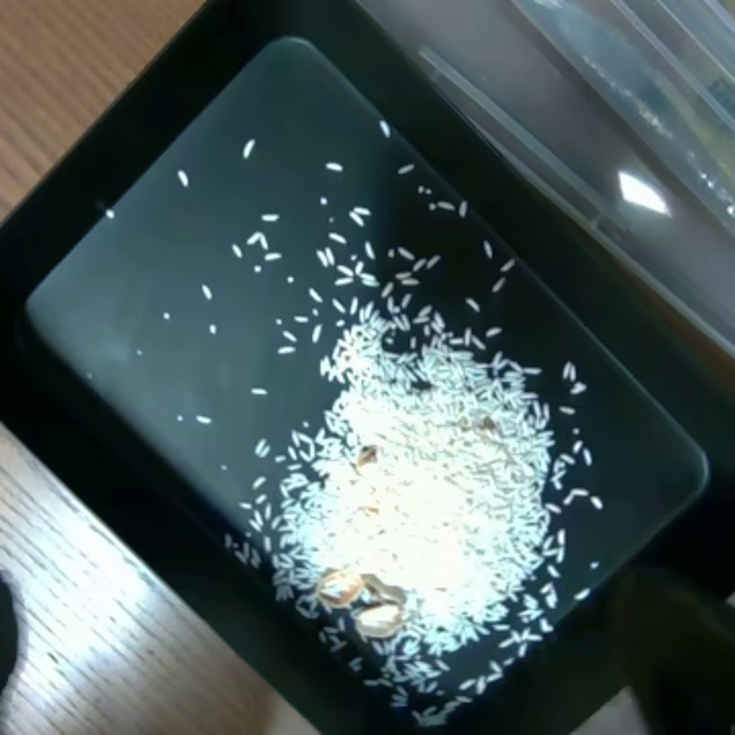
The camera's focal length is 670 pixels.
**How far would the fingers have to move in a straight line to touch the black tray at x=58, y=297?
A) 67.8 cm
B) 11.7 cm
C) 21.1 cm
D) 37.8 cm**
C

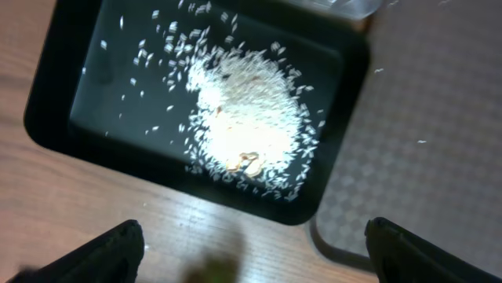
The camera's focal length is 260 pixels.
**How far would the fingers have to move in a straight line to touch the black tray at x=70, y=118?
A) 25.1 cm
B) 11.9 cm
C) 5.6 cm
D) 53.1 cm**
A

